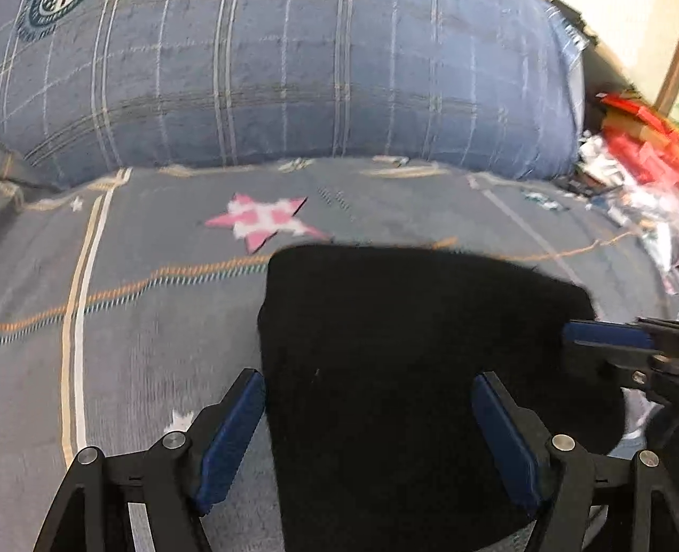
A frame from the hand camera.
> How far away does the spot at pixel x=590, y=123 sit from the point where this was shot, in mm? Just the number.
638
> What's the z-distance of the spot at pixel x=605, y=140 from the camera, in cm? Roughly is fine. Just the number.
63
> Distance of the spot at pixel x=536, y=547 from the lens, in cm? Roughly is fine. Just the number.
4
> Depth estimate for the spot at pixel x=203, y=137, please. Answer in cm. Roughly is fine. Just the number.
36
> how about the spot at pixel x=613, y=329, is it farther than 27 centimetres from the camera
no
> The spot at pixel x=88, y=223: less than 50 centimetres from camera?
yes
